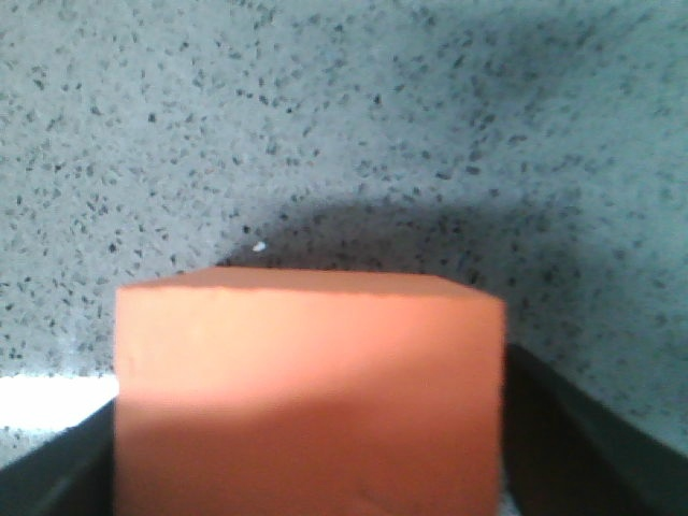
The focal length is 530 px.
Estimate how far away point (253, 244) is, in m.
0.14
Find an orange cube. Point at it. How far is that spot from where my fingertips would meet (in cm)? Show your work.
Where the fingertips would meet: at (354, 390), depth ≈ 11.7 cm
Orange cube: at (285, 392), depth ≈ 7.9 cm
Forward = object depth - fingertip depth = 7.9 - 11.7 = -3.8 cm
Right of the fingertips ≈ -1.1 cm
Down from the fingertips ≈ -1.0 cm
Straight-line distance = √(forward² + right² + down²) = √((-3.8)² + (-1.1)² + (-1.0)²) = 4.1 cm
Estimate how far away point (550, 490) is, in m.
0.09
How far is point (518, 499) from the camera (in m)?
0.10
